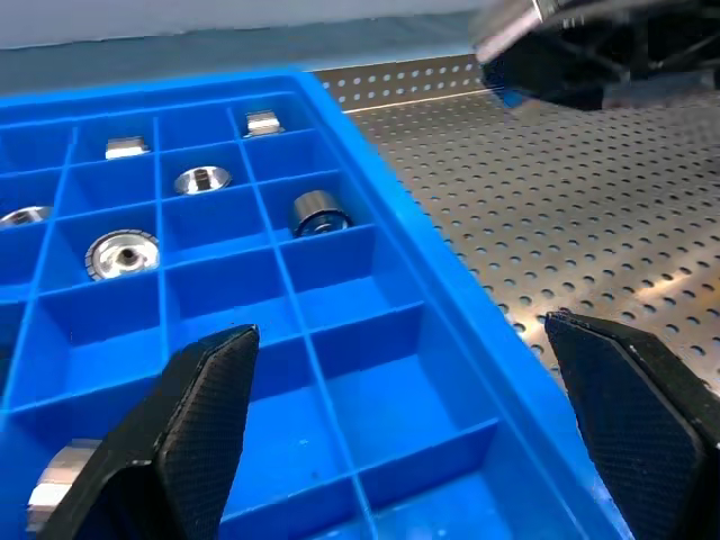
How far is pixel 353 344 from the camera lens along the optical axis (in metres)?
0.188

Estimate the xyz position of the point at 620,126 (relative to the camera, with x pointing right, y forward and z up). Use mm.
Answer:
(276, 465, 160)

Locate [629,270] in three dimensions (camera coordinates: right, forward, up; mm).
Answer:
(188, 308, 3)

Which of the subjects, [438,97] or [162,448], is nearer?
[162,448]

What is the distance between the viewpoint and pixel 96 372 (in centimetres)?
19.2

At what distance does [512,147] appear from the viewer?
426 millimetres

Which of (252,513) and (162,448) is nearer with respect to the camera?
(162,448)

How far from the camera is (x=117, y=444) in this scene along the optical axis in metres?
0.062

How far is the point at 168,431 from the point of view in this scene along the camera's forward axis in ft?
0.209

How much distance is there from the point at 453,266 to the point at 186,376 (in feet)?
0.420

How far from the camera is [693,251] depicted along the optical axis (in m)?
0.323

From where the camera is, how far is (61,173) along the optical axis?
0.225 meters

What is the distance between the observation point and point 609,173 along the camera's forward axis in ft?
1.310

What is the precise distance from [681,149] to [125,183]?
0.498 meters

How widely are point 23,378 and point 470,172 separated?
0.345m

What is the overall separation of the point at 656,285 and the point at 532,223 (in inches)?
3.71

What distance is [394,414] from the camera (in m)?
0.190

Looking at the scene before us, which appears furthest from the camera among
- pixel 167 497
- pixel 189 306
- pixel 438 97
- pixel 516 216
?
pixel 438 97

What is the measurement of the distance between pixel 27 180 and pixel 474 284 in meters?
0.232

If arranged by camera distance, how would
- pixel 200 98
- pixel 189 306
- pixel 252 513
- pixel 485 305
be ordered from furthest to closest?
pixel 200 98
pixel 189 306
pixel 485 305
pixel 252 513

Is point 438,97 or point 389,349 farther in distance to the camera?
point 438,97

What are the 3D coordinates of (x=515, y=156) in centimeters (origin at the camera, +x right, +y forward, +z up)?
(14.4, 41.5, 11.2)

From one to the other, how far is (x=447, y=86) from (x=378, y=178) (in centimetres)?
33.7
